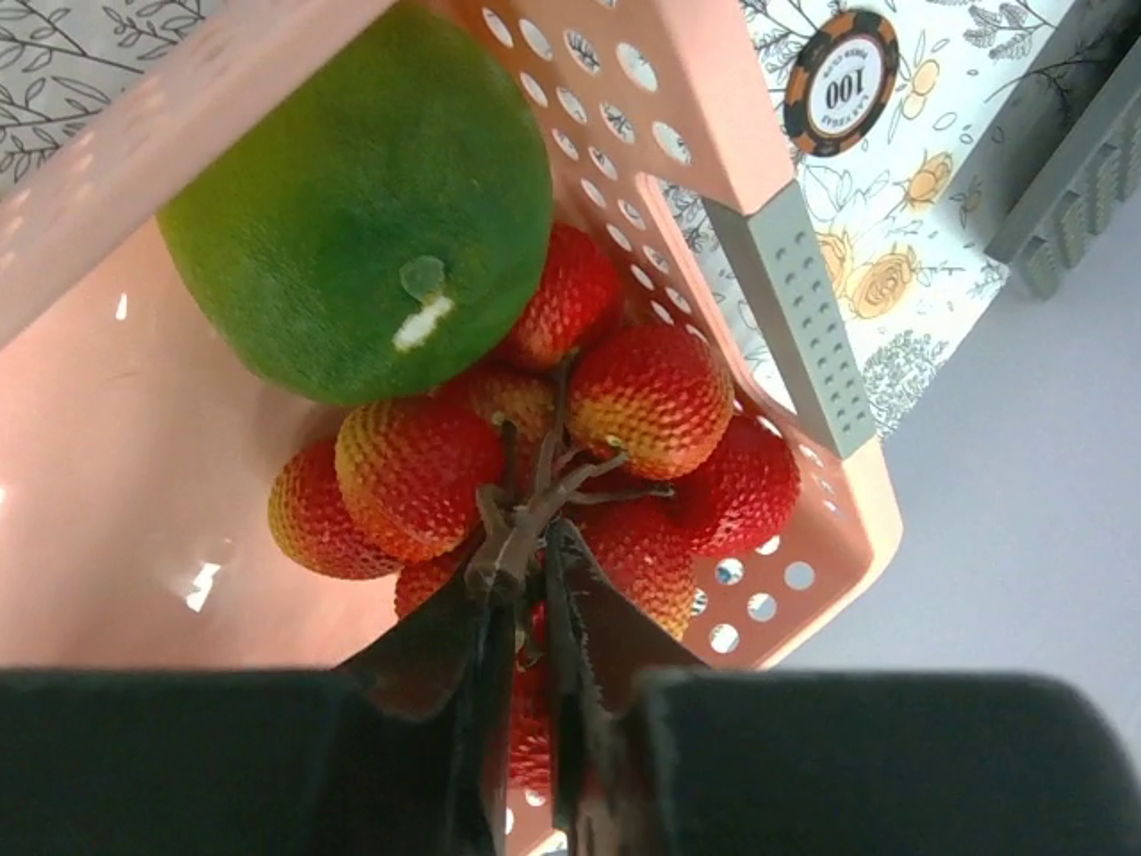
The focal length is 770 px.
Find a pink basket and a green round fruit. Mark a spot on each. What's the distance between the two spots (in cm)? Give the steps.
Pink basket: at (34, 441), depth ≈ 17.4 cm
Green round fruit: at (355, 232), depth ≈ 12.5 cm
Offset across the image ≈ 9.2 cm
Depth offset = 17.4 - 12.5 = 4.9 cm
Distance = √(offset across the image² + depth offset²) = √(9.2² + 4.9²) = 10.4 cm
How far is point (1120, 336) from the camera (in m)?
0.321
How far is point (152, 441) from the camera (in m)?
0.187
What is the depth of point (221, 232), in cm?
12.6
